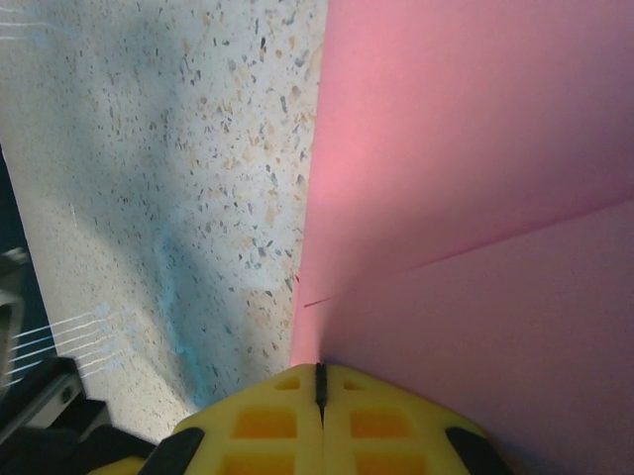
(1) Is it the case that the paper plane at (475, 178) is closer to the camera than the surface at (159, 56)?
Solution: yes
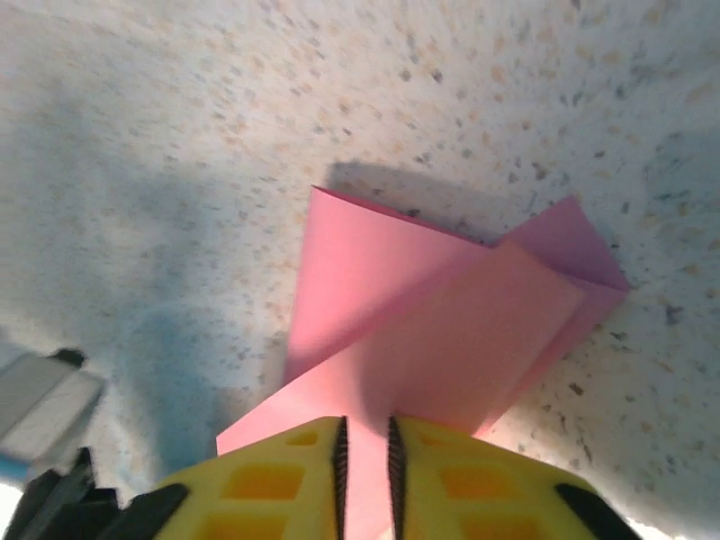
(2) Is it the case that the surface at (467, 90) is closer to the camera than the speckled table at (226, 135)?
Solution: yes
